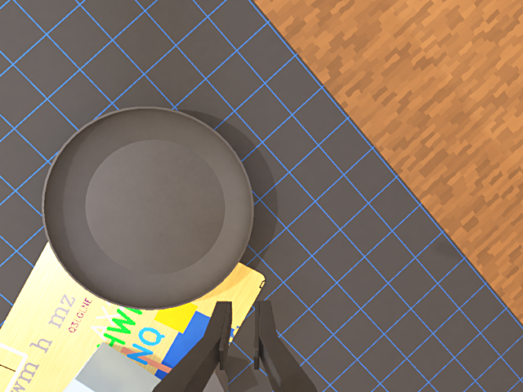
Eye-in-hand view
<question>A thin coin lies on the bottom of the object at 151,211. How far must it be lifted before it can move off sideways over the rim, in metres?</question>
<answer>approx. 0.02m</answer>
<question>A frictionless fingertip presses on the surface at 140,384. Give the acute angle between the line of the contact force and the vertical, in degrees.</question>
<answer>approx. 90 degrees</answer>
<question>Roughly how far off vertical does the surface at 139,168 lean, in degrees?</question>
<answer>approx. 90 degrees</answer>
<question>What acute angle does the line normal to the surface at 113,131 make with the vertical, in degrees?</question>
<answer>approx. 32 degrees</answer>
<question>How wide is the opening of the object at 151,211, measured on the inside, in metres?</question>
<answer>approx. 0.21m</answer>
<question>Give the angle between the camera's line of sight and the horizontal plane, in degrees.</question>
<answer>approx. 83 degrees</answer>
